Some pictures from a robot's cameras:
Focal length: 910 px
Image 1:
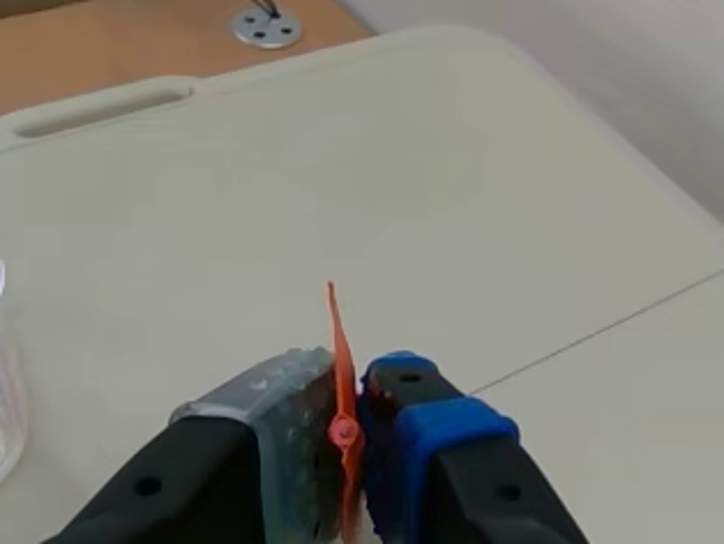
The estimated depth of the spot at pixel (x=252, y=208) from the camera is 49.6 cm.
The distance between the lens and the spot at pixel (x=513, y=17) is 82.1 cm.
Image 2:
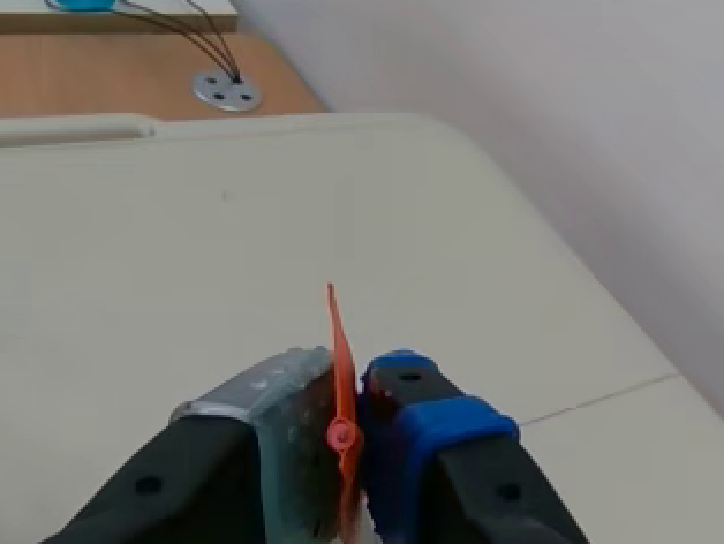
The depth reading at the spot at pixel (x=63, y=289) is 45.0 cm.
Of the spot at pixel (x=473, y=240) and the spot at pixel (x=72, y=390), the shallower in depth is the spot at pixel (x=72, y=390).
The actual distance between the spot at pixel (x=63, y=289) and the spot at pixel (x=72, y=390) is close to 6.4 cm.
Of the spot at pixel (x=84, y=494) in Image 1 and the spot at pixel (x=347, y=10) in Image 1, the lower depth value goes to the spot at pixel (x=84, y=494) in Image 1.
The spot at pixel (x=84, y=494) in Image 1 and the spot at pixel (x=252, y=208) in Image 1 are 18.4 cm apart.
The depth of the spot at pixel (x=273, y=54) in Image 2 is 109.7 cm.
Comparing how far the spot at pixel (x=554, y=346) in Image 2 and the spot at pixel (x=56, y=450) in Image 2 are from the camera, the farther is the spot at pixel (x=554, y=346) in Image 2.
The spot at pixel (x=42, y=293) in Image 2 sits 44.3 cm from the camera.
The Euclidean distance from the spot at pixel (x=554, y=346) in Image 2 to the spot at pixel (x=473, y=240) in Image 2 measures 9.2 cm.
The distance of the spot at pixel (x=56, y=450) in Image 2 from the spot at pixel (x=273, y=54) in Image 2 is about 78.7 cm.
